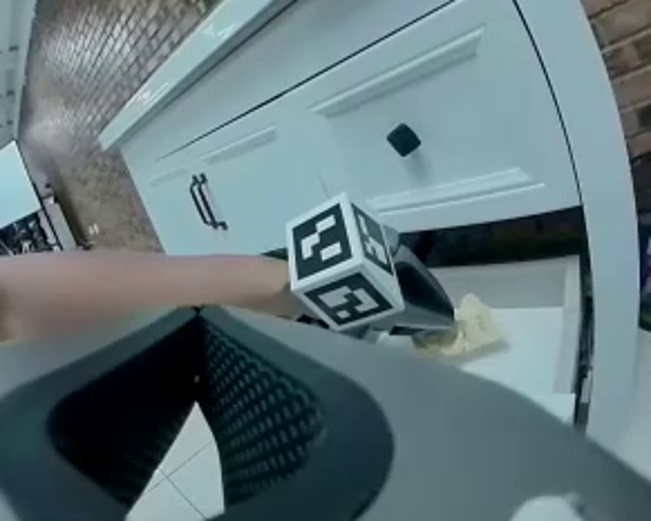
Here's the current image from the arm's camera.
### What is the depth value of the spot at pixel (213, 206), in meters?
Measured from the camera, the spot at pixel (213, 206) is 0.657 m away.

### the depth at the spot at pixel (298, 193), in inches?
The camera sees the spot at pixel (298, 193) at a depth of 20.2 in.

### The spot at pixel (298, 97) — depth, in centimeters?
The distance from the camera to the spot at pixel (298, 97) is 41.2 cm.

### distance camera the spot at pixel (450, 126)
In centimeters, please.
The spot at pixel (450, 126) has a depth from the camera of 34.9 cm.

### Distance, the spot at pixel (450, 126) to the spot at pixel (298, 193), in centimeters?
A string stretched from the spot at pixel (450, 126) to the spot at pixel (298, 193) would measure 24.2 cm.

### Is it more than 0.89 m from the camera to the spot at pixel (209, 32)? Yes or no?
no

